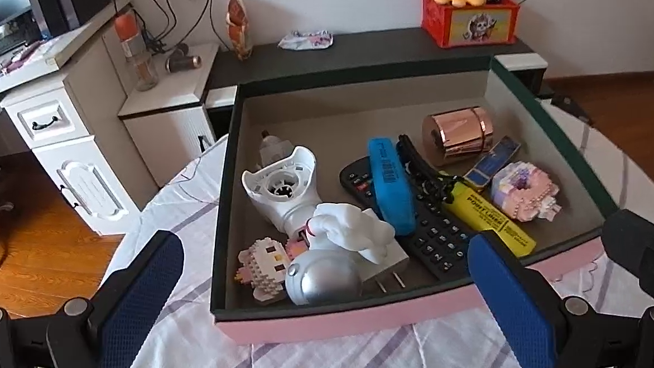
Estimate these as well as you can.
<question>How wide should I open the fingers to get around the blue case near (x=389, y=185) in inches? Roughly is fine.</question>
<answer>1in</answer>
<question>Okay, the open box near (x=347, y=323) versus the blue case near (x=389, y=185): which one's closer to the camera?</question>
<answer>the open box</answer>
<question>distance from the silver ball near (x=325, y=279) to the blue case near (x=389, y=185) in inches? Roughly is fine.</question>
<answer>4in</answer>
